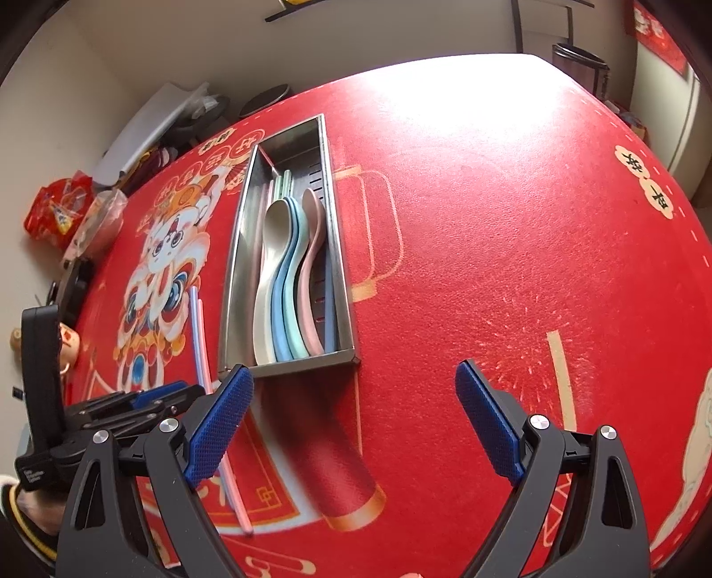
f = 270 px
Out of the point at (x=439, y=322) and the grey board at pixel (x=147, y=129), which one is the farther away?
My answer is the grey board at pixel (x=147, y=129).
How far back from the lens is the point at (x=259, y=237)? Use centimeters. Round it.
Somewhere near 25 centimeters.
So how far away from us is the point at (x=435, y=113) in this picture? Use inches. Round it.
Roughly 11 inches from the viewpoint.
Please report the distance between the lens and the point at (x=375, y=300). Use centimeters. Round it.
It's roughly 20 centimeters from the lens.
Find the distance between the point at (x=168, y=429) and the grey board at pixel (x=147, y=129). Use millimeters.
Roughly 1194 millimeters.
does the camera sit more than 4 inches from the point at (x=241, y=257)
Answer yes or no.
Yes.
